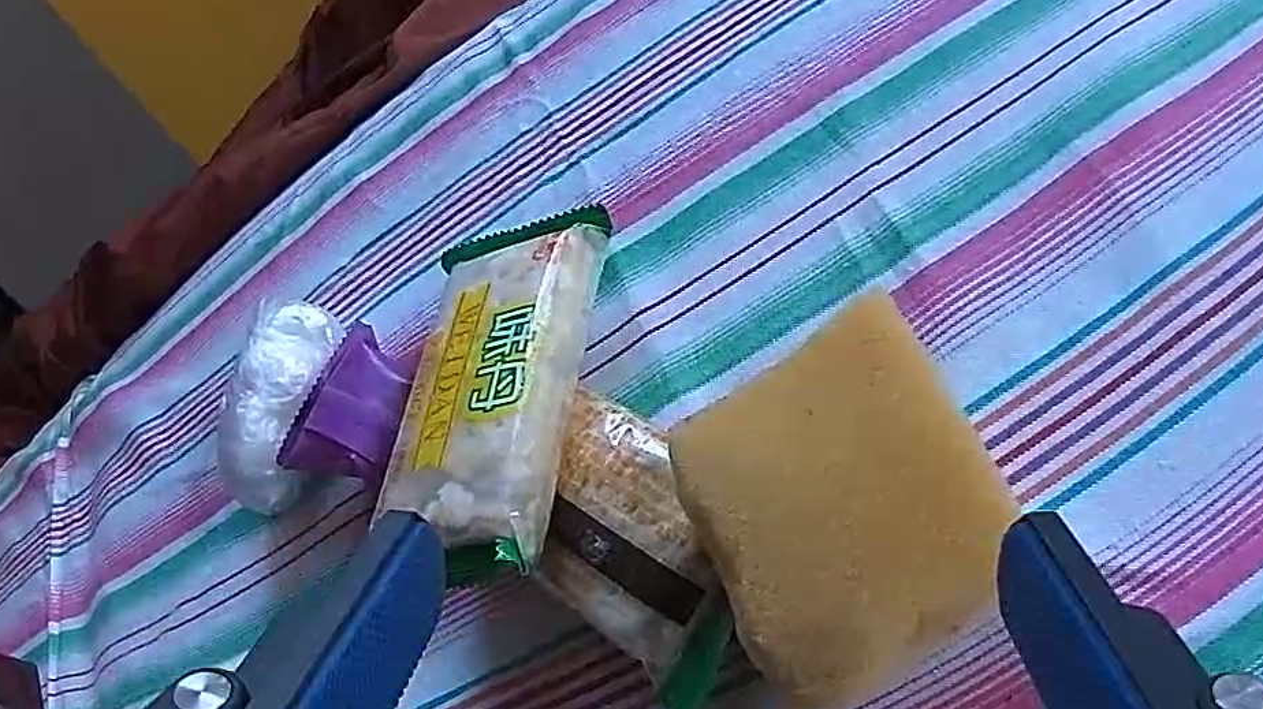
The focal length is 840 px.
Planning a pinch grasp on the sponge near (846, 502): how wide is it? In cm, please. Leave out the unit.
5.3

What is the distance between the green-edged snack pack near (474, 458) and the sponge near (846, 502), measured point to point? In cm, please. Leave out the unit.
9.1

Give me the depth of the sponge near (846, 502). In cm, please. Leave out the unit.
14.7

